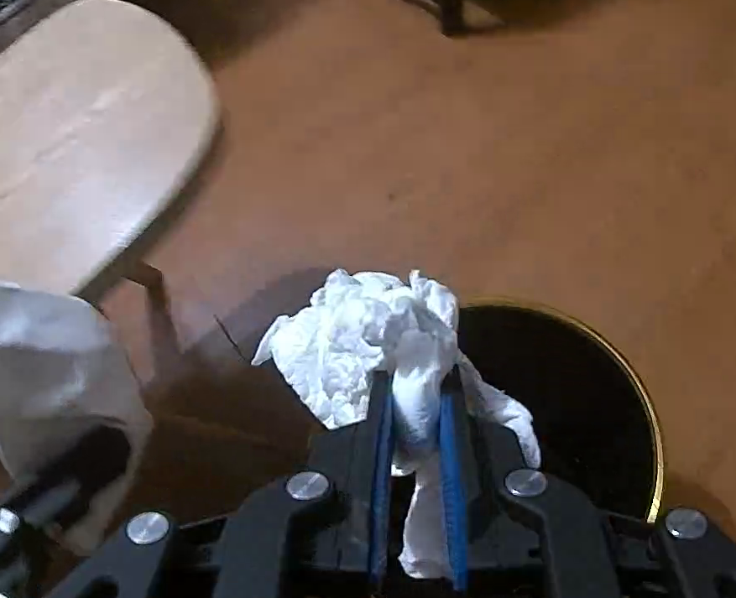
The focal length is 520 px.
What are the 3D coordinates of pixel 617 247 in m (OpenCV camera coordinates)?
(0.336, -0.066, 0.638)

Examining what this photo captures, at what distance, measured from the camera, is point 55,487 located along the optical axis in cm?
11.9

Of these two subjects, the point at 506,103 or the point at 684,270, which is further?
the point at 506,103

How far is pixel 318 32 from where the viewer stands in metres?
1.06

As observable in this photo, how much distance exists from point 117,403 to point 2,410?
0.04m

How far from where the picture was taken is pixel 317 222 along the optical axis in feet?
2.55

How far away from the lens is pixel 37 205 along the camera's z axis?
26.3cm

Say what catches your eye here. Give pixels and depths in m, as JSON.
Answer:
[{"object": "light wooden table", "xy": [19, 179], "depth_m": 0.288}, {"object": "round black bin", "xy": [581, 407], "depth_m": 0.401}]

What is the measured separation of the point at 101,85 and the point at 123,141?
9.7cm

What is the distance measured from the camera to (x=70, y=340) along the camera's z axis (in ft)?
0.44

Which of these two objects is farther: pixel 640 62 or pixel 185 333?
pixel 640 62

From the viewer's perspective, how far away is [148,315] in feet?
2.52

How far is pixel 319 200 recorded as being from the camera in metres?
0.80

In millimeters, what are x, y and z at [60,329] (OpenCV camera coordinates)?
(-92, 10, 133)

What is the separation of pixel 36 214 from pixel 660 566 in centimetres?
32.6

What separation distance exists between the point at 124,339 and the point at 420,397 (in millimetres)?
759

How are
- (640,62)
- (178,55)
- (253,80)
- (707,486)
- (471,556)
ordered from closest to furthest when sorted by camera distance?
(471,556) < (178,55) < (707,486) < (640,62) < (253,80)

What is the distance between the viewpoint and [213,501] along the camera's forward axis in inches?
23.92
